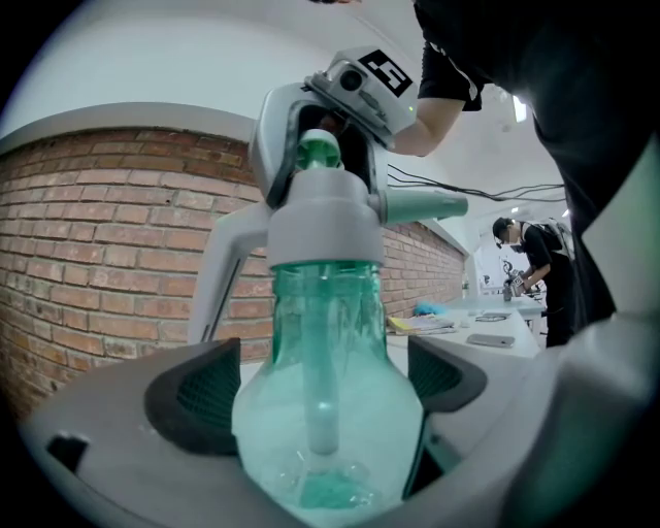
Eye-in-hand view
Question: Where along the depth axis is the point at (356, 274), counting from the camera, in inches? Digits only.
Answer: 2.4

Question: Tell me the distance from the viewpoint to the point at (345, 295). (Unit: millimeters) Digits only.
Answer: 60

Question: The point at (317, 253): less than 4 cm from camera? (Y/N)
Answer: N.

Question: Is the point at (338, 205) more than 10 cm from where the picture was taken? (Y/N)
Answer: N.

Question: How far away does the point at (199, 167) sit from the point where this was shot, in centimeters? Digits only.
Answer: 34.9

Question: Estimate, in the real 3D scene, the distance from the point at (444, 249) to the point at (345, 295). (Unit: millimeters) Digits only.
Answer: 2024

